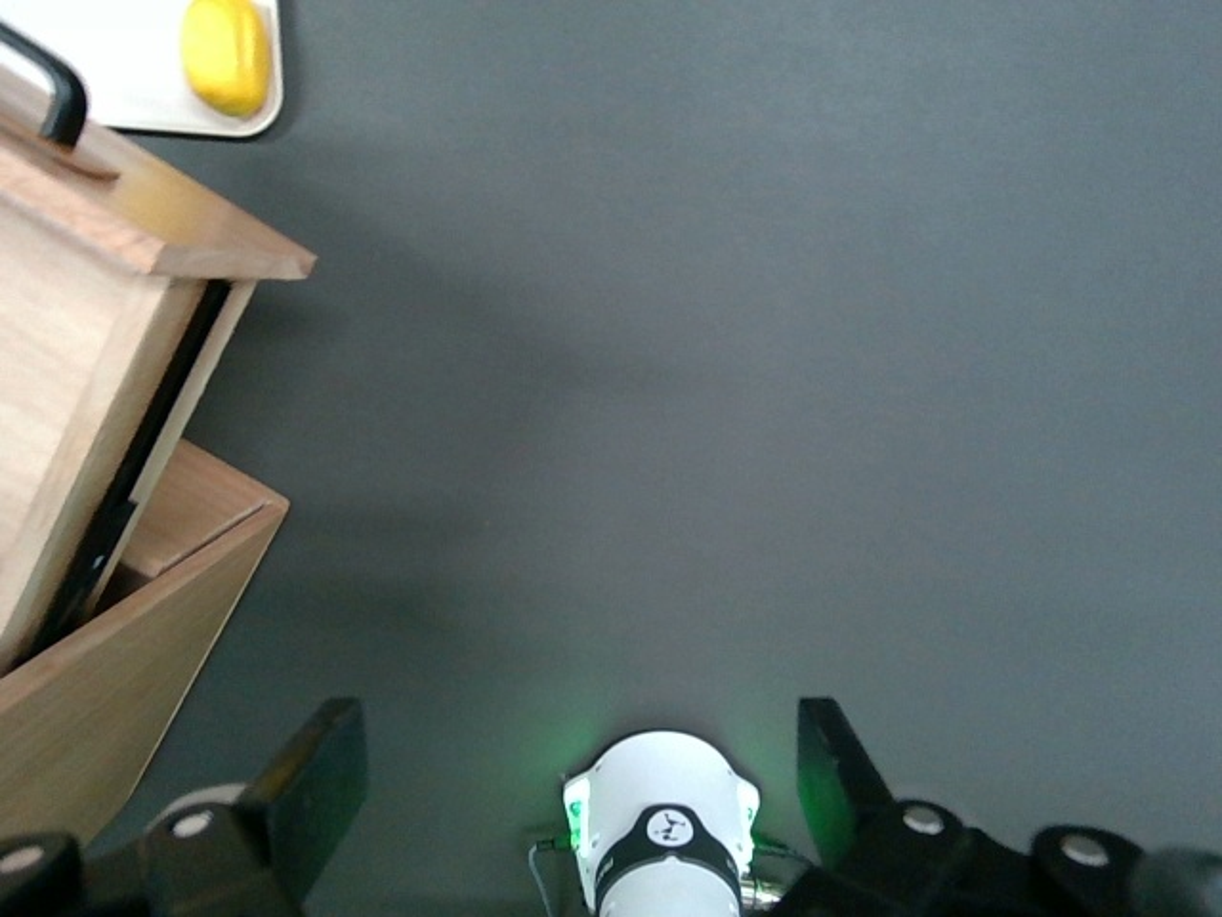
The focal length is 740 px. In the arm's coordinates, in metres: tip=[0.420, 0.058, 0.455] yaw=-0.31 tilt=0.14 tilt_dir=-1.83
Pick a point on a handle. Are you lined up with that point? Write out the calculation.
Handle: pixel (69, 104)
Spot straight below the gripper: (605, 374)
Gap right in the image: about -0.206 m
Gap up in the image: about 0.155 m
Image right, in the arm's axes = (cos(yaw), sin(yaw)) = (cos(-0.31), sin(-0.31)) = (0.952, -0.305)
Image up, in the arm's axes = (-sin(yaw), cos(yaw)) = (0.305, 0.952)
Move = gap right * image right + gap up * image up = -0.206 * (0.952, -0.305) + 0.155 * (0.305, 0.952) = (-0.149, 0.210) m
Target = tip + move = (0.420, 0.058) + (-0.149, 0.210) = (0.271, 0.268) m
Distance to move = sqrt((-0.149)^2 + 0.210^2) = 0.257 m
Lined up (within 0.02 m)? 0.257 >= 0.02, so no
